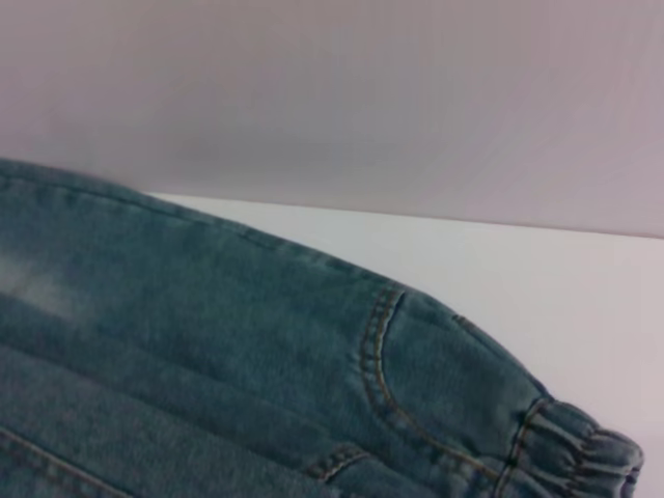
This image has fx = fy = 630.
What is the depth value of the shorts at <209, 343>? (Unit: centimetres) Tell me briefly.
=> The shorts at <209, 343> is at a depth of 36.4 centimetres.
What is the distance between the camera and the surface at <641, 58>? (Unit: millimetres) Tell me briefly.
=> From the lens, the surface at <641, 58> is about 279 millimetres away.
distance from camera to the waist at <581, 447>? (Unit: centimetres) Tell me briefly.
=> Measured from the camera, the waist at <581, 447> is 29.9 centimetres away.
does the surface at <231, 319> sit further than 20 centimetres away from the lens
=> Yes.
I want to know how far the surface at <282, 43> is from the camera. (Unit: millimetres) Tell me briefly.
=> The distance between the lens and the surface at <282, 43> is 312 millimetres.
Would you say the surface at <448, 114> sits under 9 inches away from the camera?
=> No.
